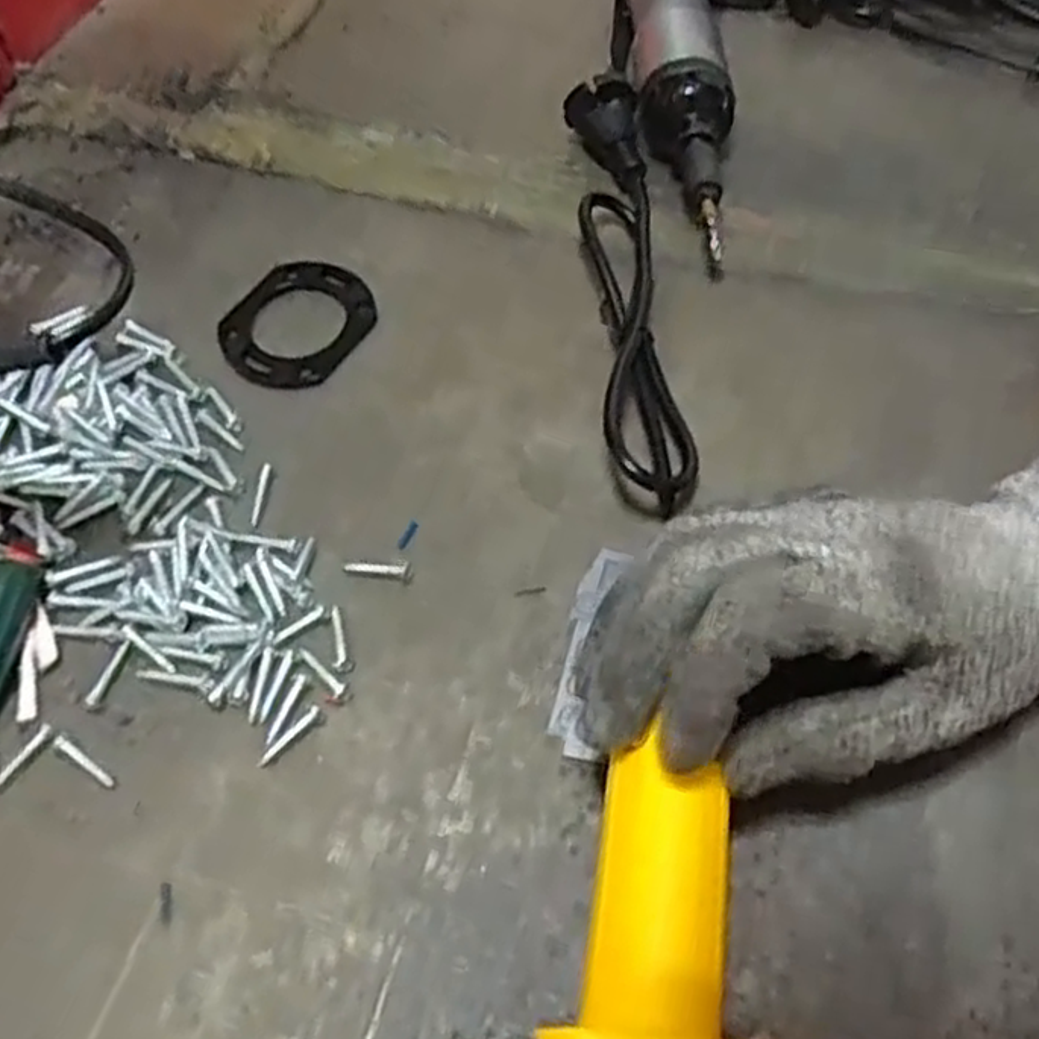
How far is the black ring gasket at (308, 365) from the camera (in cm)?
41.3
